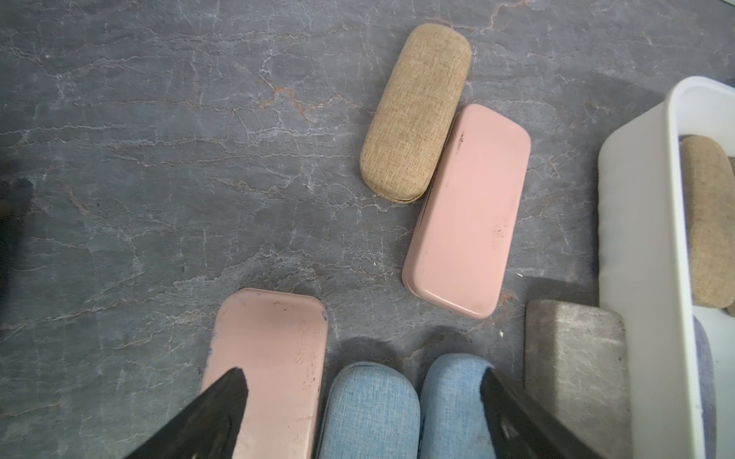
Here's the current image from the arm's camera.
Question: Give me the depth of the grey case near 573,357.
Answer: 192 millimeters or so.

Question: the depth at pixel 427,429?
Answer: That's 168 millimeters.

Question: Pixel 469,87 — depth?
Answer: 259 millimeters, roughly.

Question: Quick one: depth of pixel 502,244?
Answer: About 199 millimeters.

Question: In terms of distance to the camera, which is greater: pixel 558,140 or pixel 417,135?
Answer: My answer is pixel 558,140.

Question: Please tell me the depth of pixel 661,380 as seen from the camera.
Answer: 176 millimeters.

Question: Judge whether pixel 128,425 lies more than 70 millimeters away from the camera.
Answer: yep

